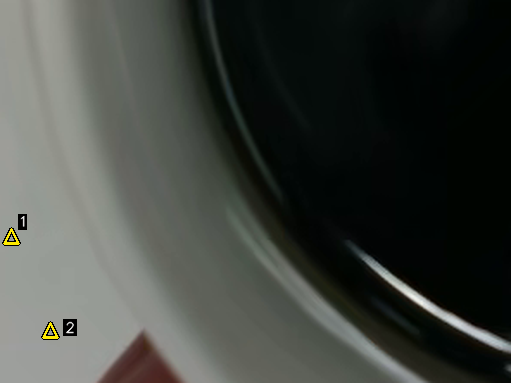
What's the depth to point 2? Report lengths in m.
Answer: approximately 0.189 meters
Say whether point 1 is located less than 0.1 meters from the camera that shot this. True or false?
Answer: false
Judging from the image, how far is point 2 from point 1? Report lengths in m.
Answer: approximately 0.018 meters
